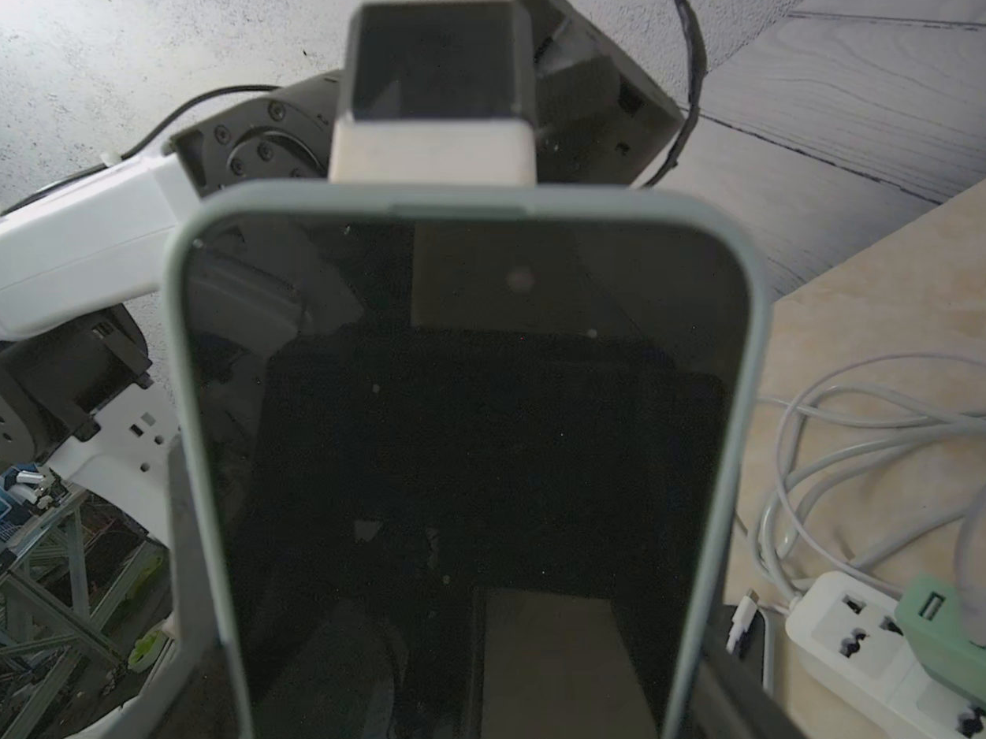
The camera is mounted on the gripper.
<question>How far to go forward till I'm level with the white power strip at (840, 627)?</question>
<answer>The fingertips would come level with the white power strip at (840, 627) after a forward move of 11.6cm.</answer>
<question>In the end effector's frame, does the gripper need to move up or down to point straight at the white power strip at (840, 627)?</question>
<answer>To aim directly at the white power strip at (840, 627), the end effector must shift, in its own frame, down.</answer>
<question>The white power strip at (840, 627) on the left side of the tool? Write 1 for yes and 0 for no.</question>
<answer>0</answer>
